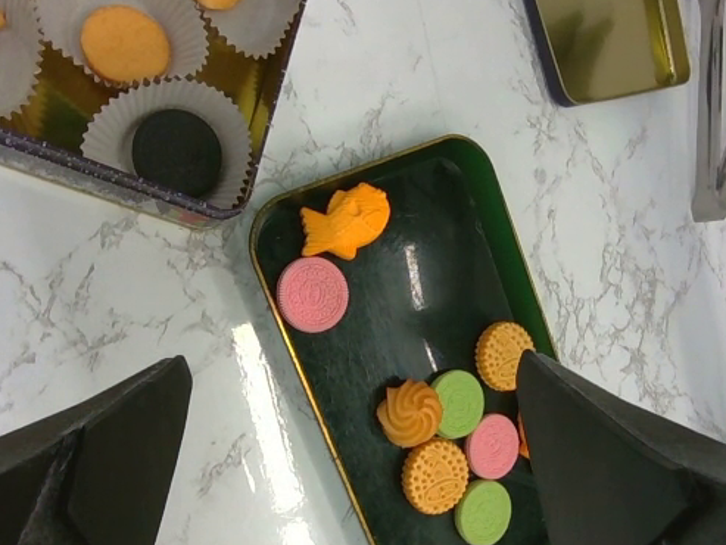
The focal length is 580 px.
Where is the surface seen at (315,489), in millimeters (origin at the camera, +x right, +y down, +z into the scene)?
(-28, 130, 340)

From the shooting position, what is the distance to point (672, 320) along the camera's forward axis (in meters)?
0.511

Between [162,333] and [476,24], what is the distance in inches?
12.23

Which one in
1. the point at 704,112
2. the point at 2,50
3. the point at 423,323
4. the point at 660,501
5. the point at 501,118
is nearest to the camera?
the point at 660,501

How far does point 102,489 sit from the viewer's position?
99 mm

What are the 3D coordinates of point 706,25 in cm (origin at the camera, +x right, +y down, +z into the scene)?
(32.6, -23.4, 55.5)

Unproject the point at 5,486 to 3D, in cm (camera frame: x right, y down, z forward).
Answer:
(-4.6, 2.8, 7.2)

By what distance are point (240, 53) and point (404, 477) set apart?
0.876ft

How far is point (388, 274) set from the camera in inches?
14.65

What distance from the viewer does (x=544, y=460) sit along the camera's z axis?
0.125 metres

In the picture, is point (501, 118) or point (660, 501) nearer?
point (660, 501)

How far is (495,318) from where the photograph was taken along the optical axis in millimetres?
410

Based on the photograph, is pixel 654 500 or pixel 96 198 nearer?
pixel 654 500

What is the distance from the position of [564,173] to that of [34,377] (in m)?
0.390

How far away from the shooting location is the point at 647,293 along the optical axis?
0.497m

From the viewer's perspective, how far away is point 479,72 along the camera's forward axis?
42.5cm

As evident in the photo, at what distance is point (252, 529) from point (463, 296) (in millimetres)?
200

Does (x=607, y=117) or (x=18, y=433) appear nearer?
(x=18, y=433)

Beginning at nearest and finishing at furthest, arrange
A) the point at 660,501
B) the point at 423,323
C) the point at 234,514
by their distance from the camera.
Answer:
1. the point at 660,501
2. the point at 234,514
3. the point at 423,323

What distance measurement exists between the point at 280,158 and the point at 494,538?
28.7cm

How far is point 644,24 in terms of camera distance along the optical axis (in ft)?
1.702

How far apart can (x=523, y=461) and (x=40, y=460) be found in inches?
15.13

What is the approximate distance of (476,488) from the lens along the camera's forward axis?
38.0 centimetres
